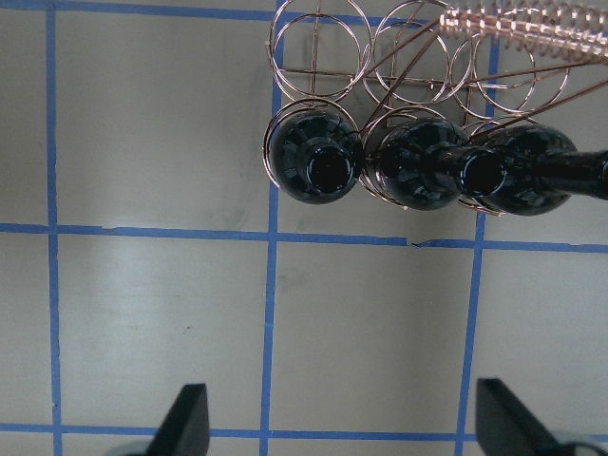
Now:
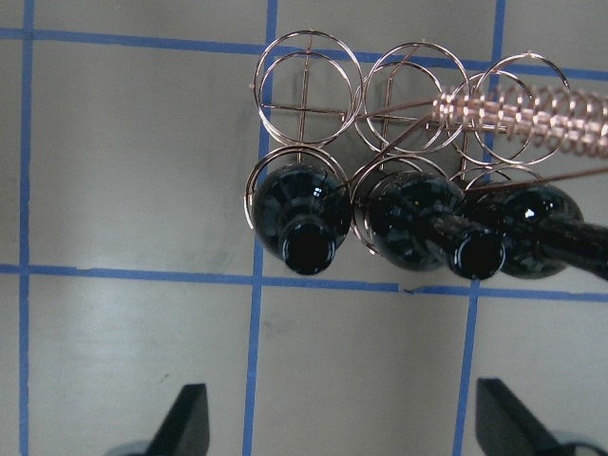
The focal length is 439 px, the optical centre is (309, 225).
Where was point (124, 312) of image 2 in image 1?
[148, 268]
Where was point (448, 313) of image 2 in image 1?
[454, 265]
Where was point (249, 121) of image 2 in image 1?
[262, 83]
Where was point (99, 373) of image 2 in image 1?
[125, 327]
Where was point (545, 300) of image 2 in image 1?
[546, 251]
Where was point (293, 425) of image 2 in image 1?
[308, 373]
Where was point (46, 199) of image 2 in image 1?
[72, 161]
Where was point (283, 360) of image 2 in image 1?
[298, 312]
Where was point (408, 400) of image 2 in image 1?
[416, 348]
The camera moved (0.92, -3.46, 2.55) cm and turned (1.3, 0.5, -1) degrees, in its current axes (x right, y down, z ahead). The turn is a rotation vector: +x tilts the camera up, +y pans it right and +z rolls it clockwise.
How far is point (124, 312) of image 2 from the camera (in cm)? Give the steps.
Match in image 1: (148, 268)
Lens distortion: small
Corrected for the turn = (148, 268) rotated by (-1.3, -0.5, 1) degrees = (142, 275)
Shift in y = 275 − 312 = -37 px
Pixels from centre = 275 − 225 = 50 px
Depth = (focal length × move down − pixels from centre × move ahead) ÷ shift = (439 × (-3.46) − 50 × 2.55) ÷ (-37) = (-1518.94 − 127.5) ÷ (-37) = -1646.44 ÷ (-37) = 44.5 cm
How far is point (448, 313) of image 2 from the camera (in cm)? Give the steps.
Match in image 1: (454, 265)
Lens distortion: small
Corrected for the turn = (454, 265) rotated by (-1.3, -0.5, 1) degrees = (449, 277)
Shift in y = 277 − 313 = -36 px
Pixels from centre = 277 − 225 = 52 px
Depth = (focal length × move down − pixels from centre × move ahead) ÷ shift = (439 × (-3.46) − 52 × 2.55) ÷ (-36) = (-1518.94 − 132.6) ÷ (-36) = -1651.54 ÷ (-36) = 45.9 cm
